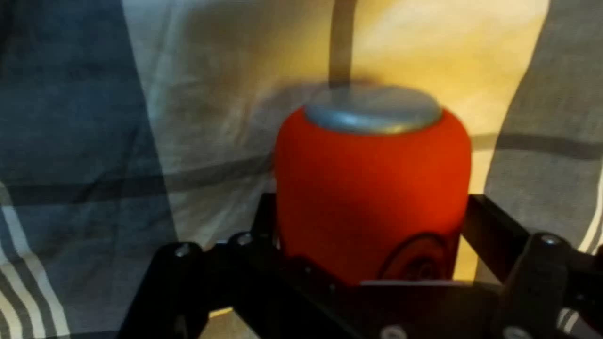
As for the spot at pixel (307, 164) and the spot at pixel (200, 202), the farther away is the spot at pixel (200, 202).
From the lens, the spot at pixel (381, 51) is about 14.9 centimetres away.
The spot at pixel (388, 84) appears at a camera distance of 15.4 centimetres.
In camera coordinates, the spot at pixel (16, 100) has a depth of 13.5 centimetres.
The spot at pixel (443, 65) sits 15.5 centimetres from the camera.
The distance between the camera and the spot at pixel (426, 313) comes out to 8.6 centimetres.
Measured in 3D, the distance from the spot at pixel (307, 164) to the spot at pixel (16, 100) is 11.6 centimetres.
